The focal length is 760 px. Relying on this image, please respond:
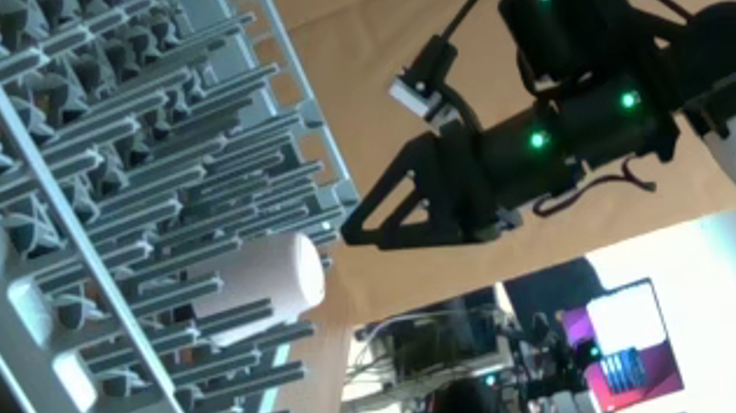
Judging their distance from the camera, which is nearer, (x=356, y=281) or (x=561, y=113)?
(x=561, y=113)

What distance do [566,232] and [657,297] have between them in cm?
263.6

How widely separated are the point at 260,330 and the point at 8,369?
0.871 feet

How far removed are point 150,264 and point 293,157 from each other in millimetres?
258

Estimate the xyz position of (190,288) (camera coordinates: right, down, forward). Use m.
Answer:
(-0.108, 0.049, 0.453)

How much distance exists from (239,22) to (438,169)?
33.7 cm

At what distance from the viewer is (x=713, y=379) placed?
3515 mm

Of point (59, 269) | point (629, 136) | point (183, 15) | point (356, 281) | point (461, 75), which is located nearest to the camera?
point (59, 269)

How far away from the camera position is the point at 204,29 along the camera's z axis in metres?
0.716

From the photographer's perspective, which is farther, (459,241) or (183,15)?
(183,15)

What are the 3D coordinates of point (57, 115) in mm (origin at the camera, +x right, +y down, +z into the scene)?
(-200, -58, 471)

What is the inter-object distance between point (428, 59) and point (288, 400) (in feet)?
1.235

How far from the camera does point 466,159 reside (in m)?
0.474

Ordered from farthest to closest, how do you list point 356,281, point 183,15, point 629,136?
point 356,281 > point 183,15 > point 629,136

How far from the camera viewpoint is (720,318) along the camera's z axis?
3.434 metres

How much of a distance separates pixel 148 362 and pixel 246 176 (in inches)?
13.28

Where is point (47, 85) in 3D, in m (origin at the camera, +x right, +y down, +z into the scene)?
(-0.205, -0.078, 0.470)

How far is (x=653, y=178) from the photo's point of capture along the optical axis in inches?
37.23

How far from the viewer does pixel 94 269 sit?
314 millimetres

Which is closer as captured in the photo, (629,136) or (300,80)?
(629,136)

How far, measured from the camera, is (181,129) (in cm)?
62.6

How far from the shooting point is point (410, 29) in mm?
908

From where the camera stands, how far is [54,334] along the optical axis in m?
0.333
